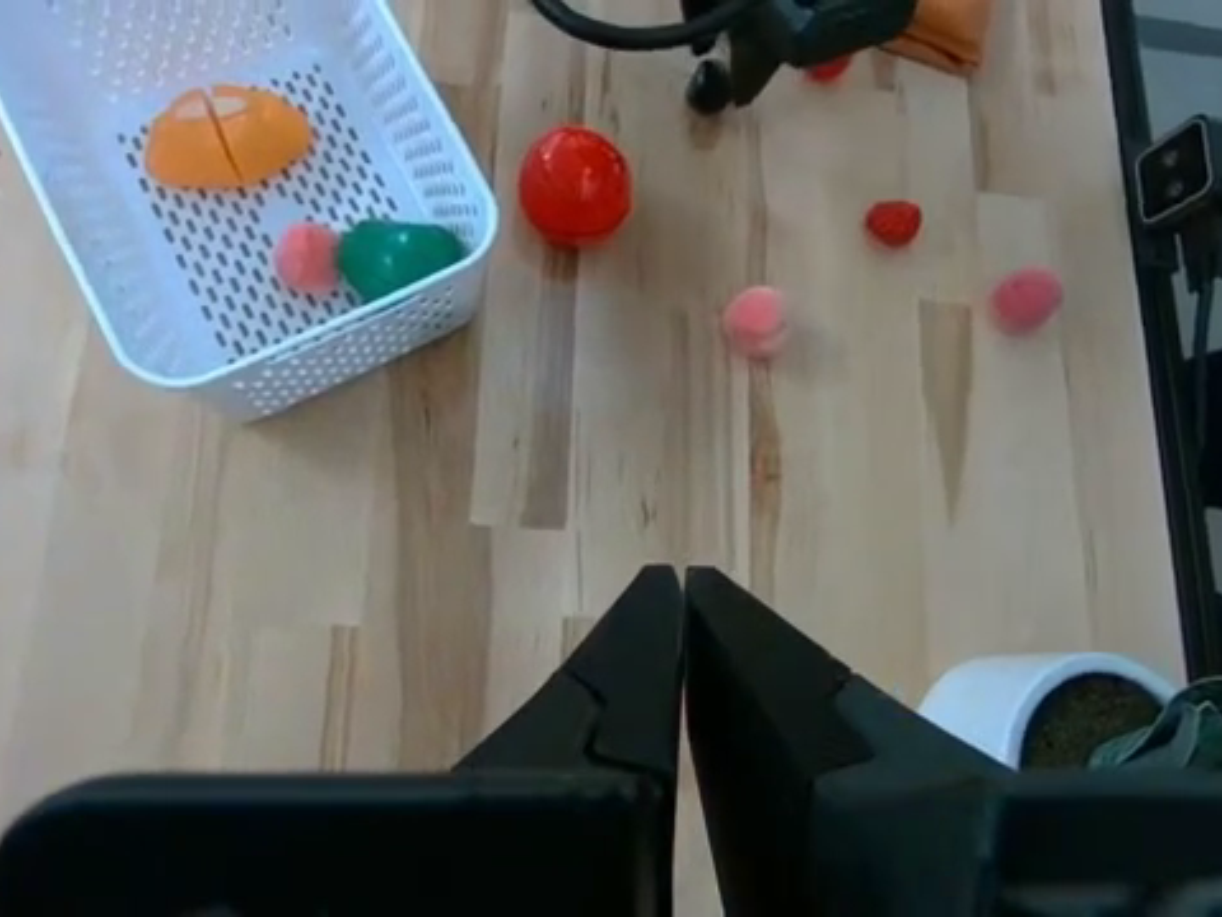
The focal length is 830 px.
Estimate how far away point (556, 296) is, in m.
0.409
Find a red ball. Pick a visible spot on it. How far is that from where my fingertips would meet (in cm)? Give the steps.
Where the fingertips would meet: at (695, 610), depth ≈ 11.0 cm
Red ball: at (574, 184), depth ≈ 38.3 cm
Ahead = object depth - fingertip depth = 38.3 - 11.0 = 27.3 cm
Right of the fingertips ≈ -3.1 cm
Down from the fingertips ≈ -15.0 cm
Distance = √(ahead² + right² + down²) = √(27.3² + (-3.1)² + (-15.0)²) = 31.3 cm
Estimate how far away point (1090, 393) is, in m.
0.443
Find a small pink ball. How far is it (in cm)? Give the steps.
Location: (311, 253)
Edge pixels: (308, 222), (308, 294)
Apparent size = 294 - 222 = 72 px
Real size ≈ 3.2 cm
Distance = focal length × real size / apparent size = 830 × 3.2 / 72 = 36.9 cm
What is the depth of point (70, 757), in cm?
33.2
